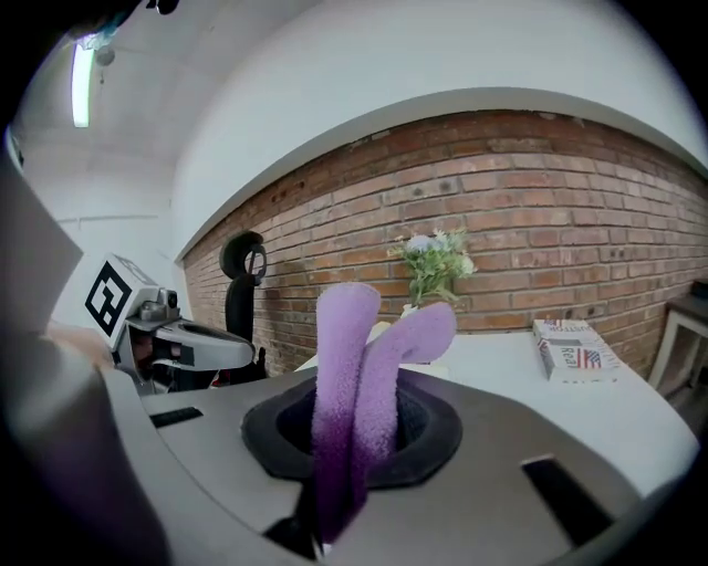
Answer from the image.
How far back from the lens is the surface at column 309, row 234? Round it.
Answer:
It's roughly 66 cm from the lens.
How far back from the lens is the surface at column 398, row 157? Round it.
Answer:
It's roughly 47 cm from the lens.
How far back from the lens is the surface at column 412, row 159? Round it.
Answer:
It's roughly 45 cm from the lens.
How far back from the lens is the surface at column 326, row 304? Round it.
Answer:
It's roughly 9 cm from the lens.
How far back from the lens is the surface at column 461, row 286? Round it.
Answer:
It's roughly 45 cm from the lens.
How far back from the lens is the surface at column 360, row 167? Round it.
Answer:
It's roughly 53 cm from the lens.
